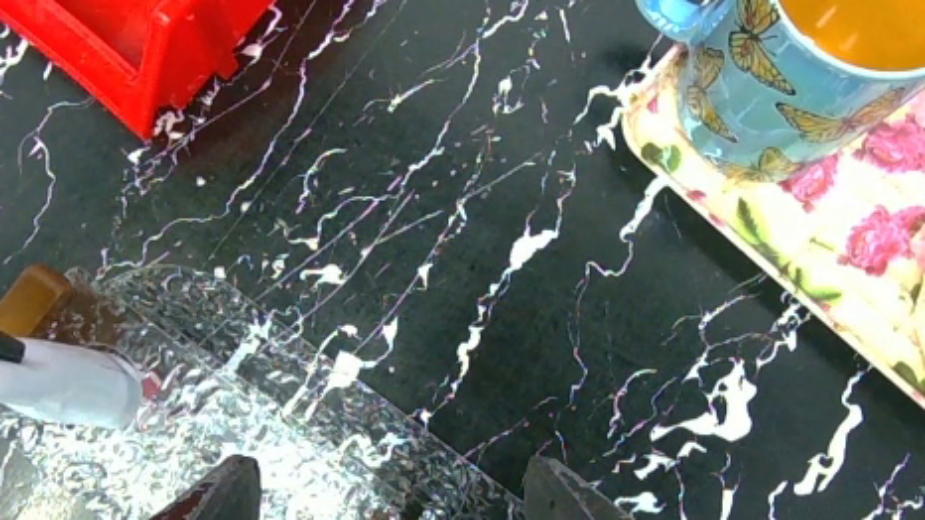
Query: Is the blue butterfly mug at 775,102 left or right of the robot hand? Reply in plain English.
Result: Right, as far as I can tell.
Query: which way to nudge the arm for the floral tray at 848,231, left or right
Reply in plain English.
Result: For the floral tray at 848,231, it's right.
